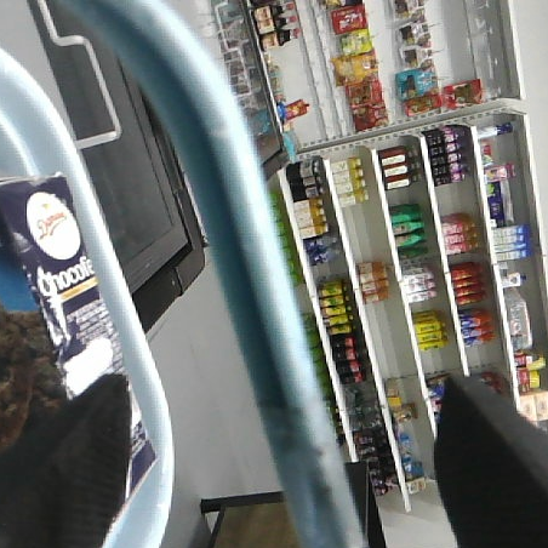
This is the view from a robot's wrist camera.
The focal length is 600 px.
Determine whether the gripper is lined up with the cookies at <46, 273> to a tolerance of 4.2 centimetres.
No
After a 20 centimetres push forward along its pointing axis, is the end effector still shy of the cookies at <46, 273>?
No
